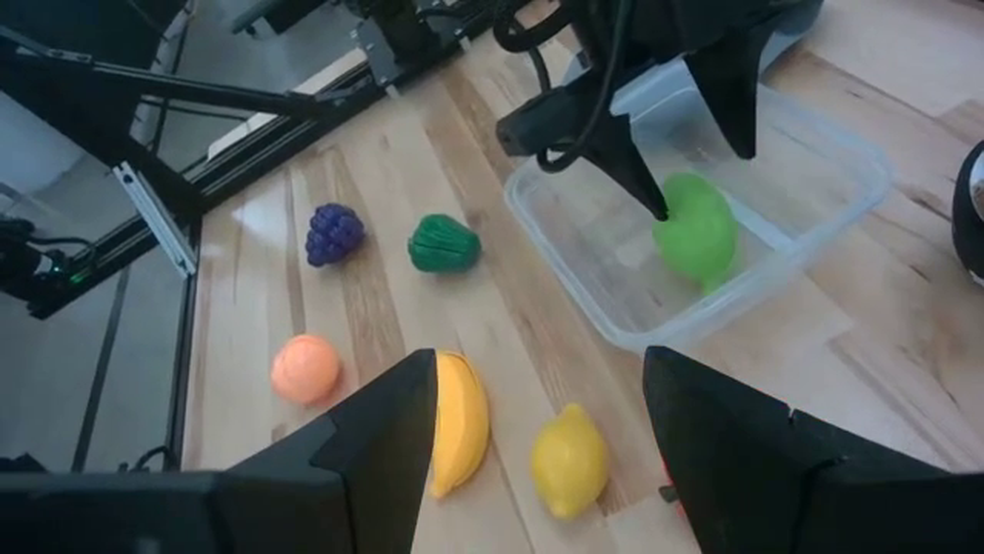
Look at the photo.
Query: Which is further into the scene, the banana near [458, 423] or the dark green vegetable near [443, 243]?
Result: the dark green vegetable
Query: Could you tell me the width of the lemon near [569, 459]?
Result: around 4.6 centimeters
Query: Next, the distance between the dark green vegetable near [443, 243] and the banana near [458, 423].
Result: around 14.7 centimeters
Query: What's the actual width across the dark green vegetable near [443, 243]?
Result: around 5.8 centimeters
